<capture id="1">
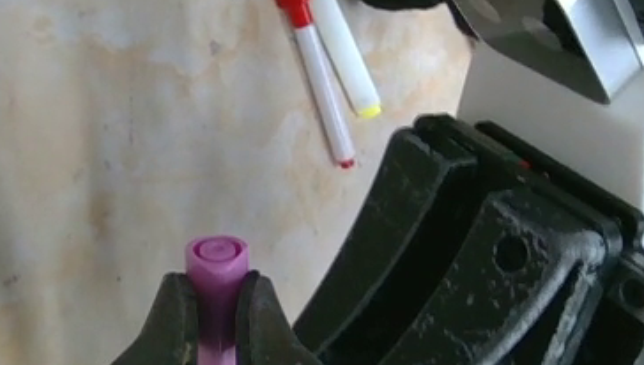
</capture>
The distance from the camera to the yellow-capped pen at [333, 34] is 34.9 cm.
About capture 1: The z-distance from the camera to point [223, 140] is 28.8 cm.
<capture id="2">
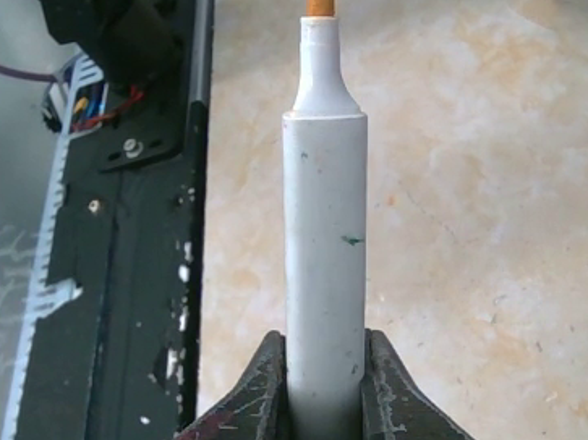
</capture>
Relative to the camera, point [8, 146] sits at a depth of 59.2 cm.
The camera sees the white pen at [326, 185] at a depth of 10.0 cm.
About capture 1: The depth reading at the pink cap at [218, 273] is 13.4 cm.
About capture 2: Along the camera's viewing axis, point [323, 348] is 10.7 cm out.
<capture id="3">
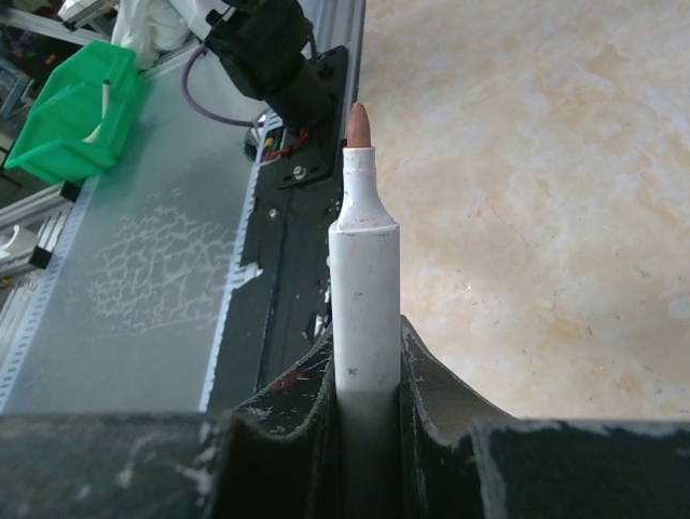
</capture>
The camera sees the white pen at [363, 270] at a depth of 8.8 cm.
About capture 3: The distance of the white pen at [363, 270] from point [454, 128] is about 36.3 cm.
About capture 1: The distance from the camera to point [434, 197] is 17.4 cm.
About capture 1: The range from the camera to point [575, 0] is 14.3 cm.
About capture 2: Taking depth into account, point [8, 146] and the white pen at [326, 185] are 54.7 cm apart.
